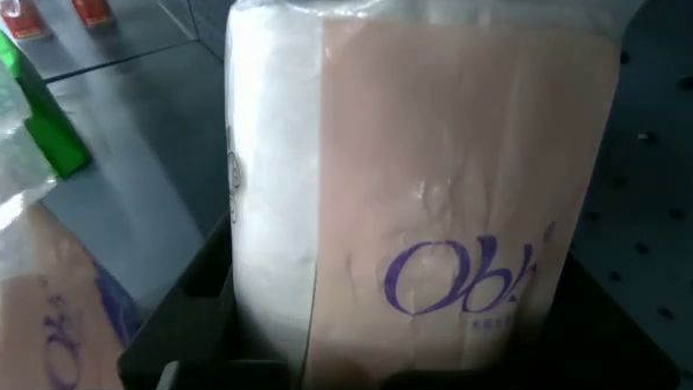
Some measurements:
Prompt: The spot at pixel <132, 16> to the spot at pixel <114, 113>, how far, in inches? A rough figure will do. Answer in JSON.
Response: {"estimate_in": 14}

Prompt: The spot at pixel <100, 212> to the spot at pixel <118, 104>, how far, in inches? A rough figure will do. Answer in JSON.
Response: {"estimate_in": 9}

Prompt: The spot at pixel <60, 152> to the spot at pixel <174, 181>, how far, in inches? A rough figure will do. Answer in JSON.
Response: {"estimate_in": 5}

